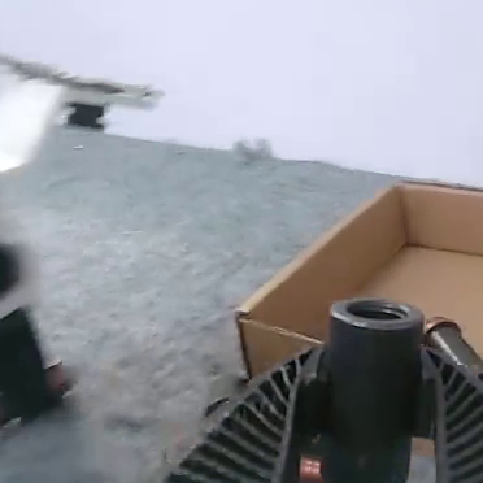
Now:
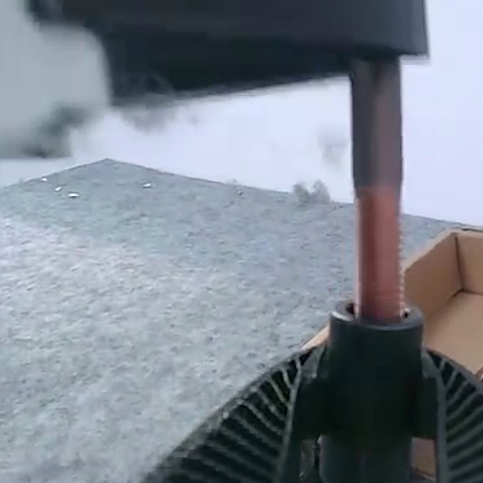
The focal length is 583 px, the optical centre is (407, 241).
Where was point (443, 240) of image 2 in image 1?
[386, 195]
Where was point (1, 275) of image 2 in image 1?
out of view
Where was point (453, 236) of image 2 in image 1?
[397, 190]
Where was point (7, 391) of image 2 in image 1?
out of view
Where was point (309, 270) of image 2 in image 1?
[254, 230]
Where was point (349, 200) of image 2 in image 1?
[294, 157]
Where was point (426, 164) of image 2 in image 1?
[372, 117]
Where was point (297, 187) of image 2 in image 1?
[240, 145]
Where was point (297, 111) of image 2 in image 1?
[236, 63]
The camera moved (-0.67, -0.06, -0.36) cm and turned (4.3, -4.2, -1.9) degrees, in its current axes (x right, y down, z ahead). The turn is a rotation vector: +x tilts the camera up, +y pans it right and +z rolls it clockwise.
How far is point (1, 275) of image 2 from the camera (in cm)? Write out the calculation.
Match in image 1: out of view, so can't triangulate
Depth ≈ 38.8 cm
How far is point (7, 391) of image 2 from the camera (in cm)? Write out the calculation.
Match in image 1: out of view, so can't triangulate
Depth ≈ 26.6 cm
